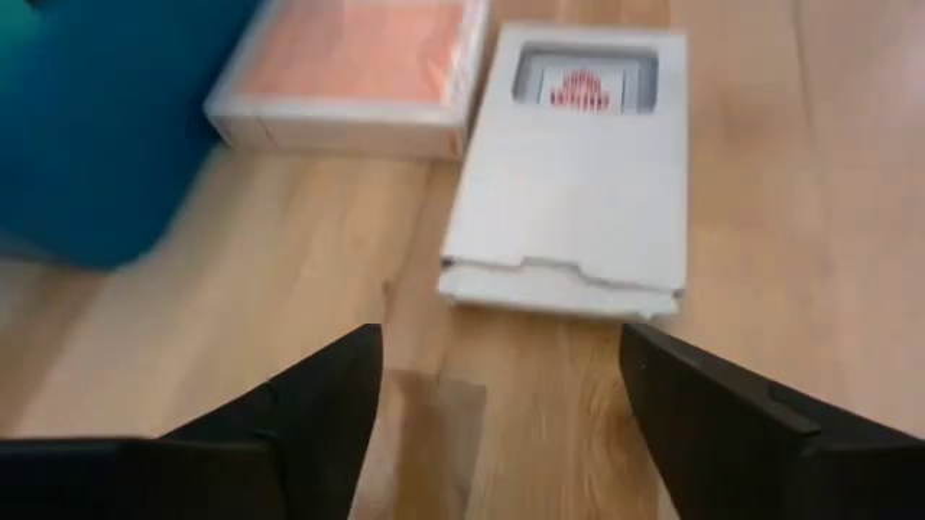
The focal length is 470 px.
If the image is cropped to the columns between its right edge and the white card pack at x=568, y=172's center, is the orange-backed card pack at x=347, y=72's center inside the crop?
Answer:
no
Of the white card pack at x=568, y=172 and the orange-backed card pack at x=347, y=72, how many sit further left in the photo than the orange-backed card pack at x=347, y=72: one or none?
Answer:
none
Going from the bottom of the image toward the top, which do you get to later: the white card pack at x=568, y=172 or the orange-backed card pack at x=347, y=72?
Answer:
the orange-backed card pack
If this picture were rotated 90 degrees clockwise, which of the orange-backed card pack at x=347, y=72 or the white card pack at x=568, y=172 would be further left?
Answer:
the white card pack
